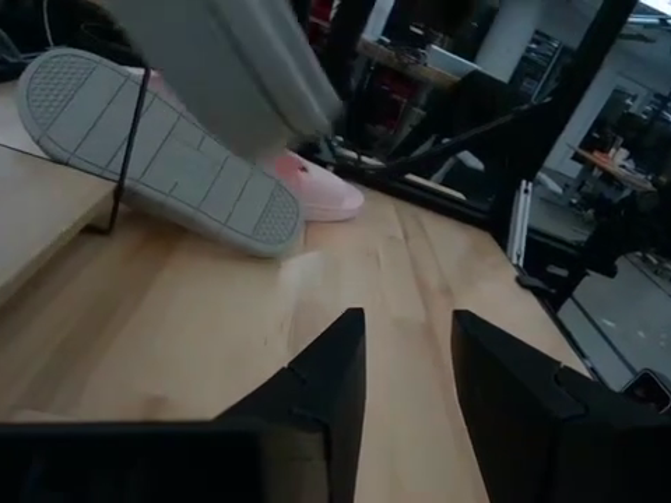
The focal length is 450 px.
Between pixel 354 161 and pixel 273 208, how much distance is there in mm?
377

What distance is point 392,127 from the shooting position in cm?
327.8

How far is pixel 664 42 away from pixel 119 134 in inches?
238.60

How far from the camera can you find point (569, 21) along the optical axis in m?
4.074

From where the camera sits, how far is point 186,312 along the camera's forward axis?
13.41 inches

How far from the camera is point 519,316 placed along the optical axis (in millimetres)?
542

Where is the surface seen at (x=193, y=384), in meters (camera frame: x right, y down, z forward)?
(-0.088, 0.083, 0.287)

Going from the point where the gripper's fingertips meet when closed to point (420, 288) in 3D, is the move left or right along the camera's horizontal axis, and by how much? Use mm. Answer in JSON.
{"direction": "right", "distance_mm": 79}

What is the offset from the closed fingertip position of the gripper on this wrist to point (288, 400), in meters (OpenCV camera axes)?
(-0.025, 0.001, -0.044)

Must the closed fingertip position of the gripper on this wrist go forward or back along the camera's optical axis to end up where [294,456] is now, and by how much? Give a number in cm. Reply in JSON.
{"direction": "back", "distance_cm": 6.4}

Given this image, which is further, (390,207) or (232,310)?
(390,207)

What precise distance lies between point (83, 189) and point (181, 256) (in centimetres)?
8.8

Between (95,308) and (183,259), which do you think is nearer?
(95,308)

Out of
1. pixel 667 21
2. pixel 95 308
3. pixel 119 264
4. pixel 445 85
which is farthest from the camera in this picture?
pixel 667 21

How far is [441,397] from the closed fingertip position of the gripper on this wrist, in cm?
27.7

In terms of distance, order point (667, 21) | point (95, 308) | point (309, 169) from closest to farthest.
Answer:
1. point (95, 308)
2. point (309, 169)
3. point (667, 21)

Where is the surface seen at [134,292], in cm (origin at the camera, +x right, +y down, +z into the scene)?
(-14.5, 3.0, 34.0)

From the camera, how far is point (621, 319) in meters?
3.104

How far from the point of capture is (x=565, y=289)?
84.6cm

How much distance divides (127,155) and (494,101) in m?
2.193

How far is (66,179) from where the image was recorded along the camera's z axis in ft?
1.183

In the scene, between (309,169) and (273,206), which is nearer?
(273,206)

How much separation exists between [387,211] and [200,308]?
404 mm

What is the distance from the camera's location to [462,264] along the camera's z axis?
0.616m

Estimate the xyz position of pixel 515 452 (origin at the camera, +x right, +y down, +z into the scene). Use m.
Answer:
(0.029, 0.032, 0.070)

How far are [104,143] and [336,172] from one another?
40.8cm

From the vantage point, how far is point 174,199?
40.0 centimetres
